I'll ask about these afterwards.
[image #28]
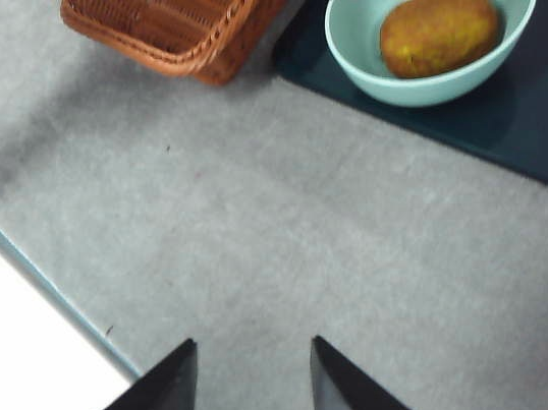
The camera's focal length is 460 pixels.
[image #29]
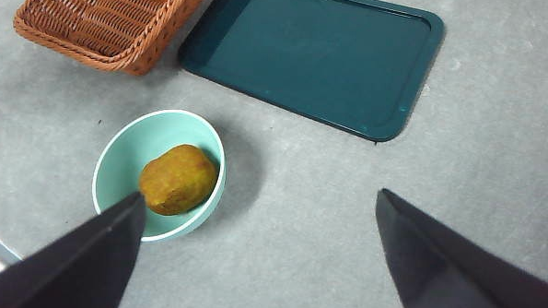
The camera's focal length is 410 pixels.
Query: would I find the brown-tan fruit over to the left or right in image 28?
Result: Right.
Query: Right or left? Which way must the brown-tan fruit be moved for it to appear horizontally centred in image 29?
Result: Right.
